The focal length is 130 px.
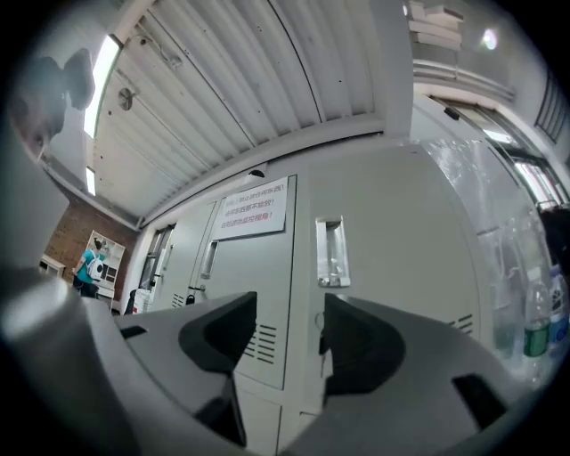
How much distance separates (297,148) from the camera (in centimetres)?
112.3

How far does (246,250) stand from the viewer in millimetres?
274

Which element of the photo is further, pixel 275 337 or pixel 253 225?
pixel 253 225

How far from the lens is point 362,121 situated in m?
0.86

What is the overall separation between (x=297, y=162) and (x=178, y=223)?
3.229 ft

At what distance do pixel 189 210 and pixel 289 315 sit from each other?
0.58m

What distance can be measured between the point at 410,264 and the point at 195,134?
73.33 inches

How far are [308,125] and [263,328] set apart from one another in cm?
147.9

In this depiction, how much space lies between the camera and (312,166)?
0.31 meters

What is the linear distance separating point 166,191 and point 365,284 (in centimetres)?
299.6

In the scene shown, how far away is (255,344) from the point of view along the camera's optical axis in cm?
17.7

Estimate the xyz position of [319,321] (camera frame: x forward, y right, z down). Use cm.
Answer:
(15.8, 4.3, 12.7)

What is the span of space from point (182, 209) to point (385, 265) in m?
2.61

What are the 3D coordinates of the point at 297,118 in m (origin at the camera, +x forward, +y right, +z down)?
(1.049, 0.101, -1.015)

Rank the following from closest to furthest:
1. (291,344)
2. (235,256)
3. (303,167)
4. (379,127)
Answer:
(291,344)
(235,256)
(303,167)
(379,127)

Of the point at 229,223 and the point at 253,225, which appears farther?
the point at 229,223

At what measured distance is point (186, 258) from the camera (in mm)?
359

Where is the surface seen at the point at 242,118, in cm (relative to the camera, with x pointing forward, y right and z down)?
(104.2, -42.2, -104.0)

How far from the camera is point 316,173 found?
0.29 m

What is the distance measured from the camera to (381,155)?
24.2 cm

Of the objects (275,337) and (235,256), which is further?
(235,256)

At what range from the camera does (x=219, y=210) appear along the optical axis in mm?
391

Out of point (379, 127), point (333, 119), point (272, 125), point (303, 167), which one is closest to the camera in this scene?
point (303, 167)
